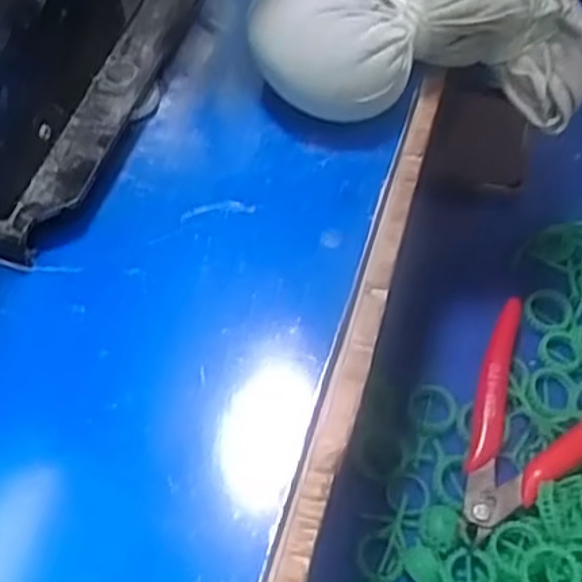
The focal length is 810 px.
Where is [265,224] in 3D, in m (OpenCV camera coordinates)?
(-0.009, -0.023, 0.283)

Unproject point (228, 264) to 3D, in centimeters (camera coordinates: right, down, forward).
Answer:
(-2.1, -0.9, 27.3)

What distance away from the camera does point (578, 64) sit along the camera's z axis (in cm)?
32.1

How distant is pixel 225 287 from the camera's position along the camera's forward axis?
0.879 ft

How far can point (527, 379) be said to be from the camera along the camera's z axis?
15.57 inches

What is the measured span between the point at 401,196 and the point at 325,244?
0.115 feet

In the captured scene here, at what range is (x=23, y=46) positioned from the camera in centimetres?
25.2

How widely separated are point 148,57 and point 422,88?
0.349 feet

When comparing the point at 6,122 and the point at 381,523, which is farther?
the point at 381,523

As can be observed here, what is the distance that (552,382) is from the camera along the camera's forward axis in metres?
0.40

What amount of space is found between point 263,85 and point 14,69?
0.09 meters

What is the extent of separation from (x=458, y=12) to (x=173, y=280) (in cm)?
14.0

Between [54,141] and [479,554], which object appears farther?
[479,554]

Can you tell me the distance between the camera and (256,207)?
0.29m

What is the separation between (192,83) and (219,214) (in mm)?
65

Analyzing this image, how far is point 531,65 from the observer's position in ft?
1.03

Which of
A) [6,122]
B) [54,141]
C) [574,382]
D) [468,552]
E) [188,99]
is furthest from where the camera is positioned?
[574,382]

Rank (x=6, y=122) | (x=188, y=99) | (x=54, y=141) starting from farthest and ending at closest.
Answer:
(x=188, y=99) > (x=54, y=141) > (x=6, y=122)

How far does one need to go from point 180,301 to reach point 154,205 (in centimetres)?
4.0

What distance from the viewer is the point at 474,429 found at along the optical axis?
378 millimetres

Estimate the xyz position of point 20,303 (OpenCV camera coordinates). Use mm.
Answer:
(-89, 4, 266)

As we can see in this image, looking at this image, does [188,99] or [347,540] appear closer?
[188,99]

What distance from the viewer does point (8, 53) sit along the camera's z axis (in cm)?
24.3
